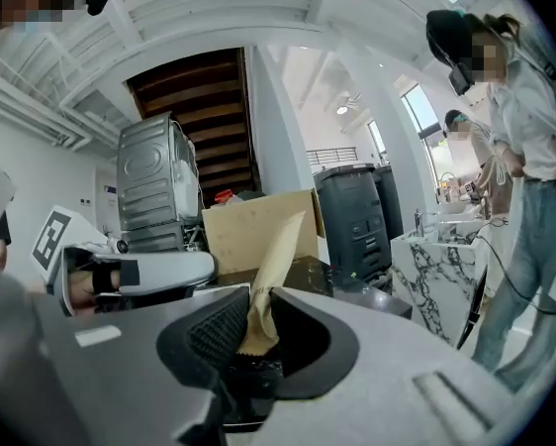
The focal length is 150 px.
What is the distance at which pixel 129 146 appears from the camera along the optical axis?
0.702 metres

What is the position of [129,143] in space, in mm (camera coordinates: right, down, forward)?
(-1088, -582, 700)

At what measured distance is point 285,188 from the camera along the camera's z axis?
1222 mm

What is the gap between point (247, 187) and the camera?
256.1 cm

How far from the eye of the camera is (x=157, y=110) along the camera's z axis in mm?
1110

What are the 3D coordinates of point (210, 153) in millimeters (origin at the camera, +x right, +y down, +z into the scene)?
(-945, -986, 1846)

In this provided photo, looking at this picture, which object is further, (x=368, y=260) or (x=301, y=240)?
(x=368, y=260)

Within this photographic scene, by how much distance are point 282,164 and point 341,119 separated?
6253 mm

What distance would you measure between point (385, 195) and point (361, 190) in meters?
0.486

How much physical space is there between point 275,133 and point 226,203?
0.742 metres

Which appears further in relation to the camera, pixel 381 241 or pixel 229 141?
pixel 229 141

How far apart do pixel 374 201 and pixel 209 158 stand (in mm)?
2062

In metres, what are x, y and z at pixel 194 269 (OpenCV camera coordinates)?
(-0.063, 0.036, 0.101)

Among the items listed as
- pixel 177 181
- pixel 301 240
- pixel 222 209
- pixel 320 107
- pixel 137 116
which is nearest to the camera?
pixel 222 209

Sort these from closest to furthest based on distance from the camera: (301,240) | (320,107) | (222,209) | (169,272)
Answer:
(169,272) < (222,209) < (301,240) < (320,107)

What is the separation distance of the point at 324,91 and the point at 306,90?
724 mm

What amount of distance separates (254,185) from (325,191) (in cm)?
172.7

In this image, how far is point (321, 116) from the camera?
5462 millimetres

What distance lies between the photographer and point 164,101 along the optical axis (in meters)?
1.087

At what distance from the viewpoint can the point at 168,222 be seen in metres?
0.794

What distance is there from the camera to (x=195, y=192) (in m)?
1.073

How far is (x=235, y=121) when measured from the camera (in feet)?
5.384

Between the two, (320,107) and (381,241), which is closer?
(381,241)
